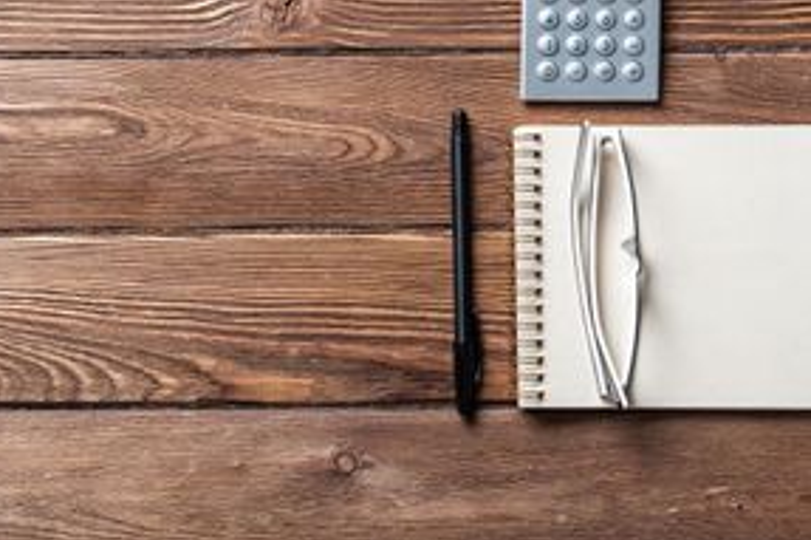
**What is the true 3D distance from the calculator keypad at x=589, y=18 to the black pen at x=464, y=275?
[1] 0.14 metres
[2] 0.51 metres
[3] 0.26 metres
[4] 0.98 metres**
1

**Give me a length estimate for the spiral wire binding.
[1] 0.13 metres
[2] 0.07 metres**
1

**Length of the black pen (longest side)?
[1] 0.04 metres
[2] 0.15 metres
[3] 0.07 metres
[4] 0.02 metres**
2

**Estimate the camera's range to the black pen.
[1] 1.20 metres
[2] 0.56 metres**
1

